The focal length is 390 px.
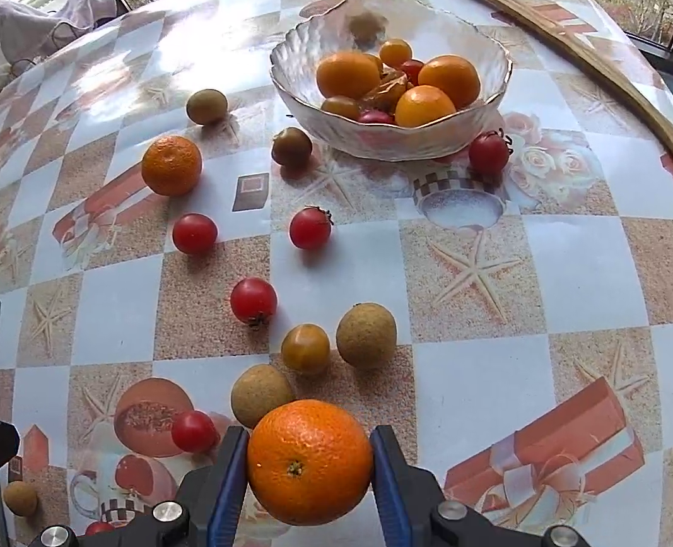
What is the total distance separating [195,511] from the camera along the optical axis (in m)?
0.07

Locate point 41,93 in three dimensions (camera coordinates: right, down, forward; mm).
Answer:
(-361, -253, 350)

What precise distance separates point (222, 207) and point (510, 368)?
0.566 feet

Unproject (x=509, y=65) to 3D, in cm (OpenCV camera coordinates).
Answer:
(8.9, -10.9, 16.4)

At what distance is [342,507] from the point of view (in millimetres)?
92

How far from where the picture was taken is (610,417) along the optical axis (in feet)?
0.46

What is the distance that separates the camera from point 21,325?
0.21 metres

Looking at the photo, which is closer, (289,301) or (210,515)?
(210,515)

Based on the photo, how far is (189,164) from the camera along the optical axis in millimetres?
206

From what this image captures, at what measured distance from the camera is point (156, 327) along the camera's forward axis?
19.1 centimetres

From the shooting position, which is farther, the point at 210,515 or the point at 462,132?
the point at 462,132

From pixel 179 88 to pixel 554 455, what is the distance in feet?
1.14

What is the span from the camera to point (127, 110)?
0.910 feet

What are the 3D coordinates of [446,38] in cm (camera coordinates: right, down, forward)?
(7.0, -15.0, 20.4)

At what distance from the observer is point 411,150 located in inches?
7.03

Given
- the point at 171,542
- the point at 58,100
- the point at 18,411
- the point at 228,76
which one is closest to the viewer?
the point at 171,542

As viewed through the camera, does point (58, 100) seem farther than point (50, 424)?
Yes

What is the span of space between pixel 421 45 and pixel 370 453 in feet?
0.78

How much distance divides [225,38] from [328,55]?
0.440 feet

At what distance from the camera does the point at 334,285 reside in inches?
7.27

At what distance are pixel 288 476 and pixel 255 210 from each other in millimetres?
151

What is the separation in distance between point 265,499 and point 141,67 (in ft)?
1.24

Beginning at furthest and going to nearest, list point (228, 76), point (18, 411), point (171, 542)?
point (228, 76), point (18, 411), point (171, 542)
